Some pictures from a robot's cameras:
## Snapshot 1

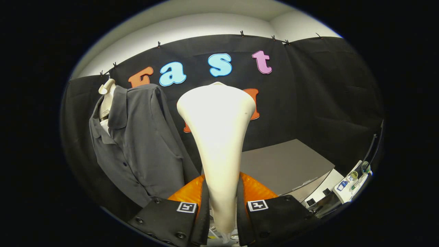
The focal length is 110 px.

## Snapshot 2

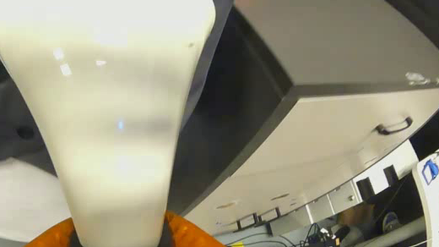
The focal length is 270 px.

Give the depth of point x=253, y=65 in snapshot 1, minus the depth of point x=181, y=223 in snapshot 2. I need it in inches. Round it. 28 inches
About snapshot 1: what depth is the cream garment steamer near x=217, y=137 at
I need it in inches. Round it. approx. 4 inches
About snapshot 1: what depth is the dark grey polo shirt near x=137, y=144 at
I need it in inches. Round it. approx. 10 inches
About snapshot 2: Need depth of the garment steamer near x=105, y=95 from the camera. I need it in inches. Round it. approx. 4 inches
